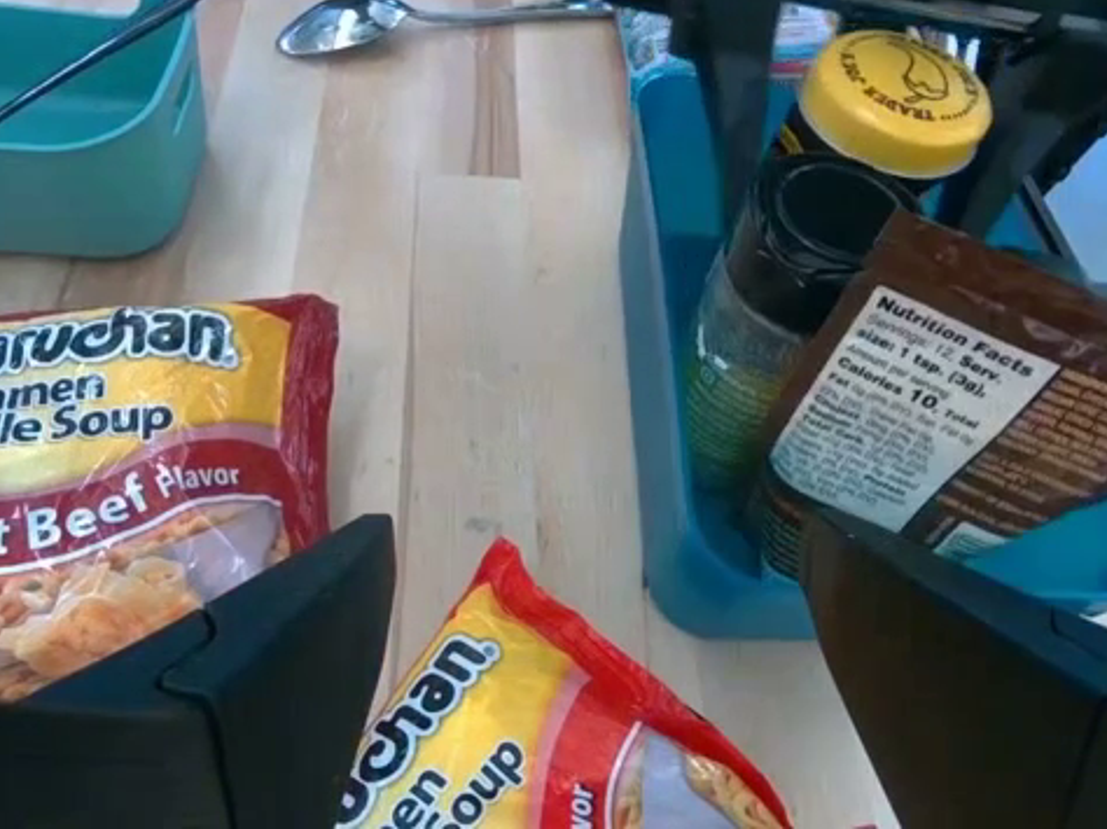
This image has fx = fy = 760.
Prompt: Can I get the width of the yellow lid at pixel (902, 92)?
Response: 4.8 centimeters

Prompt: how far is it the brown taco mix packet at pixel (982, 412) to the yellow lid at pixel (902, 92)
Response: 8.8 centimeters

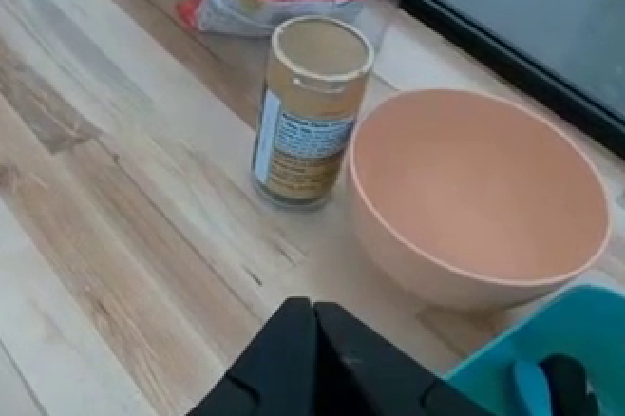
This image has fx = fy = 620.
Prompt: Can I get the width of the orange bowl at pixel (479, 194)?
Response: 14.9 centimeters

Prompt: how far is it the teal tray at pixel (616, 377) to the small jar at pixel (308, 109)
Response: 22.3 centimeters

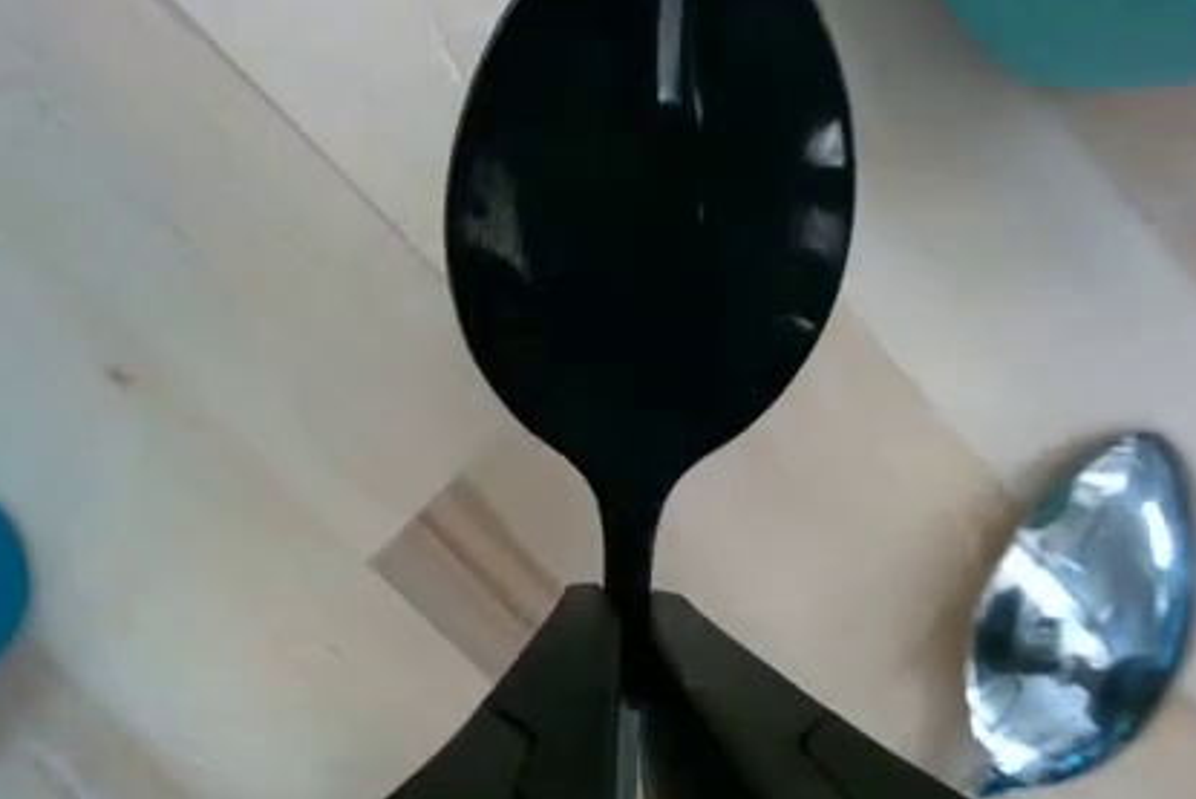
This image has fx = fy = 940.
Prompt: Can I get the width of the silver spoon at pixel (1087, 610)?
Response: 3.6 centimeters

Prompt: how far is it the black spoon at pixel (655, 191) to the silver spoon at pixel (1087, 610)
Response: 11.5 centimeters

